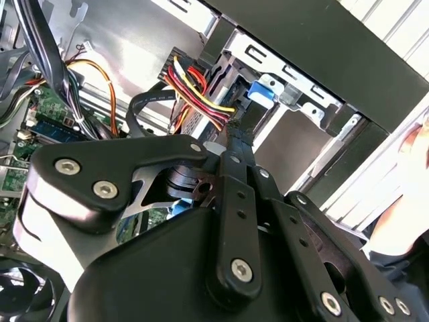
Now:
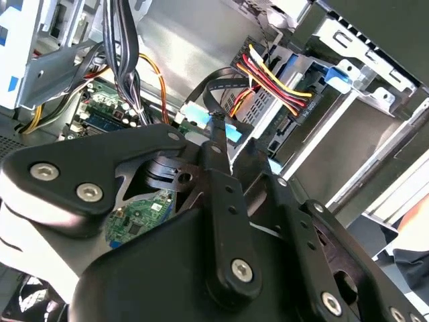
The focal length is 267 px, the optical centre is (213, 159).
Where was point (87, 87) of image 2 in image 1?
[34, 93]
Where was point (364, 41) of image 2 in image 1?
[279, 57]
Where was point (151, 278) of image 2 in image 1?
on the gripper
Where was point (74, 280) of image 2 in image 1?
on the gripper
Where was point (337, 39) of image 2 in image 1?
[250, 54]
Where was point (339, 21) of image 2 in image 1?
[249, 35]
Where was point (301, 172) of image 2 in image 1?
hidden
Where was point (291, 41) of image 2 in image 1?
[202, 56]
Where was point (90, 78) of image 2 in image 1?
[34, 85]
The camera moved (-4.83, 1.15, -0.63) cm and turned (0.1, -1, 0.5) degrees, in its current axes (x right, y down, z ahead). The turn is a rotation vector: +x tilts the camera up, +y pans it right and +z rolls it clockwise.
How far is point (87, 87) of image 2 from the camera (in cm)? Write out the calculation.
Match in image 1: (34, 93)
Lens distortion: small
Without the rotation = (34, 93) rotated by (-0.1, 1, -0.5) degrees = (40, 96)
Parallax in x = 40 - 87 = -47 px
Pixels from centre = 40 - 213 = -173 px
Depth = (focal length * move right - pixels from centre * move ahead) / parallax = (267 * (-4.83) - (-173) * (-0.63)) / (-47) = (-1289.61 - 108.99) / (-47) = -1398.6 / (-47) = 29.8 cm
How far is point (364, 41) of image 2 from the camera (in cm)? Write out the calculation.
Match in image 1: (279, 57)
Lens distortion: small
Without the rotation = (279, 57) rotated by (-0.1, 1, -0.5) degrees = (283, 56)
Parallax in x = 283 - 364 = -81 px
Pixels from centre = 283 - 213 = 70 px
Depth = (focal length * move right - pixels from centre * move ahead) / parallax = (267 * (-4.83) - 70 * (-0.63)) / (-81) = (-1289.61 - (-44.1)) / (-81) = -1245.51 / (-81) = 15.4 cm
